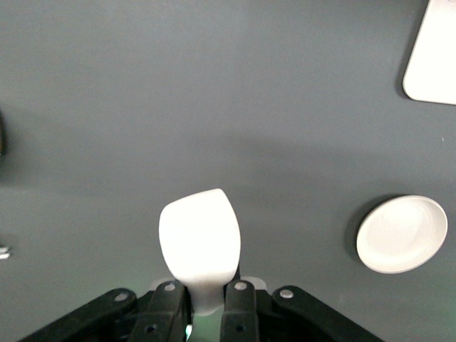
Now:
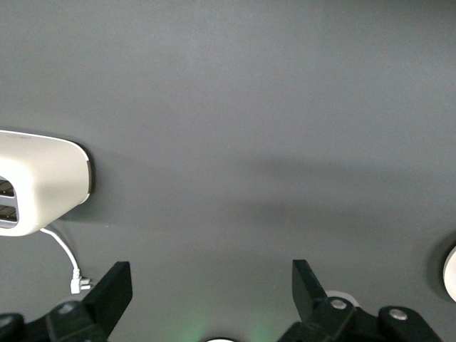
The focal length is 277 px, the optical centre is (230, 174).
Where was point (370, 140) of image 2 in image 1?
[295, 110]
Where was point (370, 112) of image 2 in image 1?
[296, 82]
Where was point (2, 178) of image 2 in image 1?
out of view
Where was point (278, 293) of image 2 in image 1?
hidden
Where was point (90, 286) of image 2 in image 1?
[8, 255]
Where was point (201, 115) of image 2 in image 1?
[123, 74]
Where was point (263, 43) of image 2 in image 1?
out of view
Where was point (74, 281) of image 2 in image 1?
out of view
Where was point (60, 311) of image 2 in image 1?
on the gripper
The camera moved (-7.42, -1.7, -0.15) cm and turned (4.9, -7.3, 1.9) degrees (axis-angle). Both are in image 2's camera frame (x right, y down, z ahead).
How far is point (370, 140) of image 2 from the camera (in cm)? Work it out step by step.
Match in image 1: (295, 110)
Lens distortion: small
Corrected for the turn = (295, 110) rotated by (-4.9, 7.3, -1.9) degrees = (330, 130)
Disparity in x = 330 - 370 = -40 px
Pixels from centre = 330 - 230 = 100 px
Depth = (focal length * move right - pixels from centre * move ahead) / disparity = (277 * (-7.42) - 100 * (-0.15)) / (-40) = (-2055.34 - (-15)) / (-40) = -2040.34 / (-40) = 51.0 cm
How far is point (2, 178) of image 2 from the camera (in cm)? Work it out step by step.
Match in image 1: out of view, so can't triangulate
Depth by eye ≈ 41.2 cm
